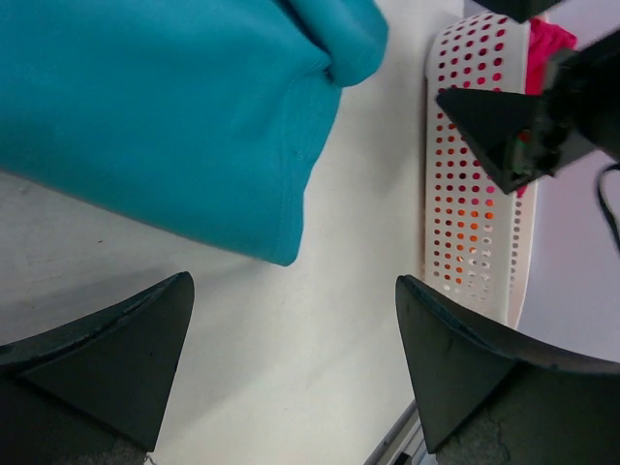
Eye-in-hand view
Q1. What distance is the surface at 596,223 from the camera at (centimeters)?
A1. Close to 48.2 cm.

Q2. What distance is the perforated wall located at 475,194 from the camera at (centimeters)?
A2. Close to 33.8 cm.

Q3. What distance is the surface at 307,150 from the camera at (centimeters)?
A3. Close to 22.2 cm.

Q4. What distance is the surface at 289,145 from the camera at (centimeters)?
A4. Close to 20.7 cm.

Q5. What distance is the surface at 433,320 from the camera at (centimeters)?
A5. Close to 10.4 cm.

Q6. What distance is the surface at 40,123 from the camera at (centimeters)?
A6. Close to 11.7 cm.

Q7. Can you tell me whether the surface at 275,326 or the surface at 438,77 is closer to the camera?
A7. It's the surface at 275,326.

Q8. need distance the perforated wall located at 475,194 to the surface at 40,123
Report lengths in centimeters.
A8. That's roughly 32.1 cm.

